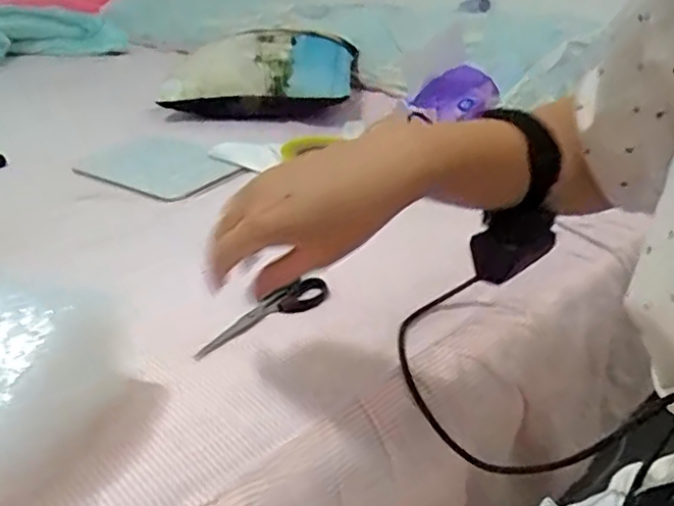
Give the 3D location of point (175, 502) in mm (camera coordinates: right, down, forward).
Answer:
(-91, 141, 341)

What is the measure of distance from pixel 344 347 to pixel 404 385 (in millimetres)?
56

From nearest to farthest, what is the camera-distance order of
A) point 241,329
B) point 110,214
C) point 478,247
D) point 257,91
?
1. point 478,247
2. point 241,329
3. point 110,214
4. point 257,91

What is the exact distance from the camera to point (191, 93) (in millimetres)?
929

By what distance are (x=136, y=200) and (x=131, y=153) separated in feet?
0.499

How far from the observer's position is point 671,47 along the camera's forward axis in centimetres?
28.0

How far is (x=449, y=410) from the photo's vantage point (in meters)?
0.468

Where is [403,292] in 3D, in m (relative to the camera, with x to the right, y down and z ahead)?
(0.055, 0.033, 0.511)

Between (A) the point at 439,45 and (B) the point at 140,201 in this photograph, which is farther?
(A) the point at 439,45

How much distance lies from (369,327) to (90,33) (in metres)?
1.319

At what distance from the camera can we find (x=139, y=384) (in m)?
0.403

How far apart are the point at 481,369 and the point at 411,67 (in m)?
0.618

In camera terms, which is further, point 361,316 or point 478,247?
point 361,316

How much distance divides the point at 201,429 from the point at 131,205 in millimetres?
395

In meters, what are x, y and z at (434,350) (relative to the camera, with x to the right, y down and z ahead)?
(0.077, 0.077, 0.487)

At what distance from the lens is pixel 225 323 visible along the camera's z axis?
0.477 metres

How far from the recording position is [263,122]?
94.9 centimetres

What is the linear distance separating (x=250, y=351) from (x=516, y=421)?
0.236 m

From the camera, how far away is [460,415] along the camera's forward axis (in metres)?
0.475

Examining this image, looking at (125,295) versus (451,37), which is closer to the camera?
(125,295)

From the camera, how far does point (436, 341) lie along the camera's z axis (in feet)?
1.613

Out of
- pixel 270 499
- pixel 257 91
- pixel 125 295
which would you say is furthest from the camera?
pixel 257 91

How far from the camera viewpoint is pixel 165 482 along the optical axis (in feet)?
1.147
